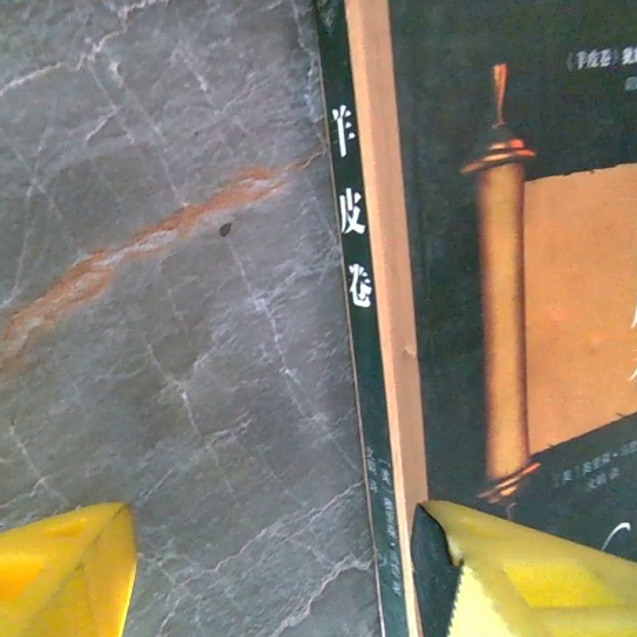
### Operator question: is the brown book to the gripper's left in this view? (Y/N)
N

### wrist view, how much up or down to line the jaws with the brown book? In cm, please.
up: 6.0 cm

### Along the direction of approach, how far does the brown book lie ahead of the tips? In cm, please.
3.6 cm

